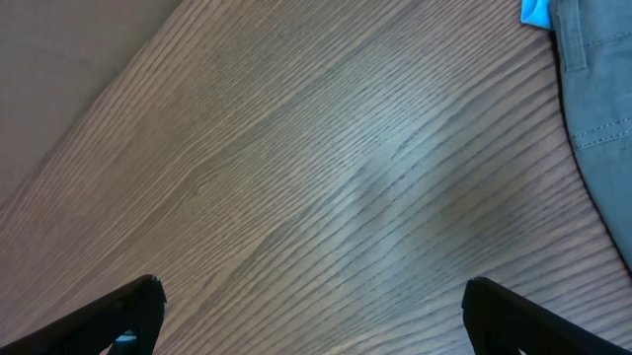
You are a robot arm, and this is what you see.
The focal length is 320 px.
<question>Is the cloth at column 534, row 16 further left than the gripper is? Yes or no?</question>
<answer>no</answer>
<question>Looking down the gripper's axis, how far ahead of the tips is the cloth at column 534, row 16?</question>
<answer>0.183 m</answer>
